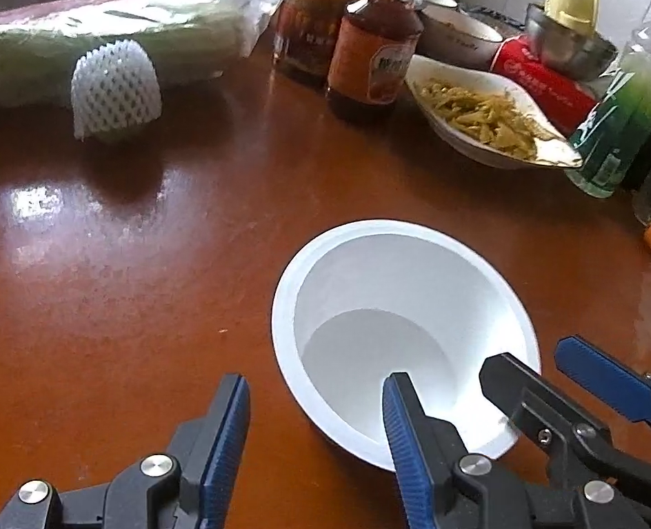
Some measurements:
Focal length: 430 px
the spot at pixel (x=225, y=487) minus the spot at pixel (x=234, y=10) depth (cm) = -19
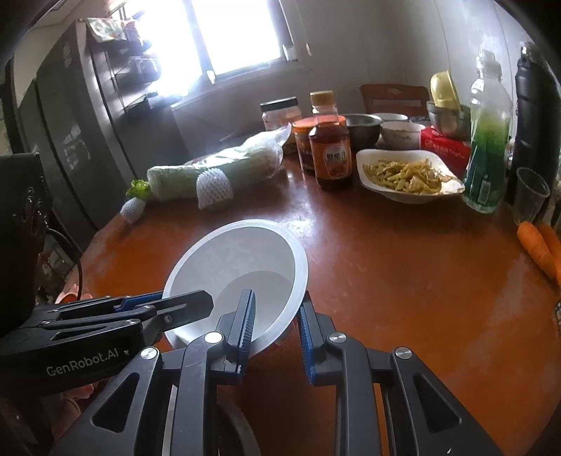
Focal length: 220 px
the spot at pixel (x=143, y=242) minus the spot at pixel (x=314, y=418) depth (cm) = 24
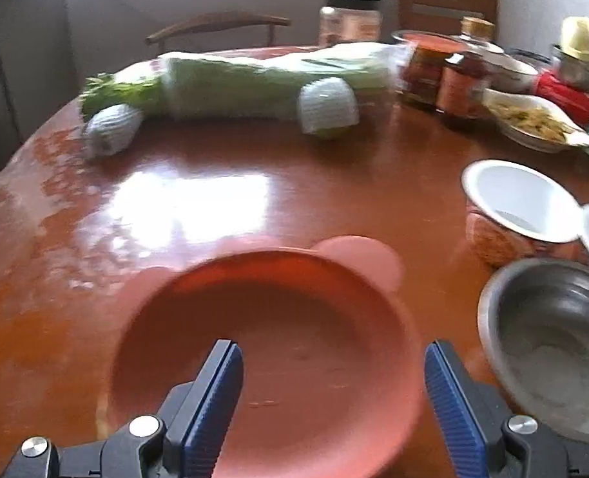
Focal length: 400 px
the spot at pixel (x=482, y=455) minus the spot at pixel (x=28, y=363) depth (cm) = -16
